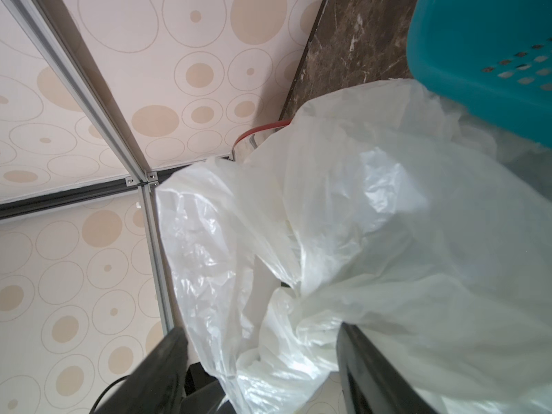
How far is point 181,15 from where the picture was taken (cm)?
around 36.4 centimetres
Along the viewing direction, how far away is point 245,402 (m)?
around 0.126 metres
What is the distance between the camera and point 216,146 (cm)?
around 71.5 centimetres
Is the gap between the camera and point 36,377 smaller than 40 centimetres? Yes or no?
no
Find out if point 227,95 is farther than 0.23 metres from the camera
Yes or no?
yes
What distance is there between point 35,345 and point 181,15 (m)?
around 0.770 metres
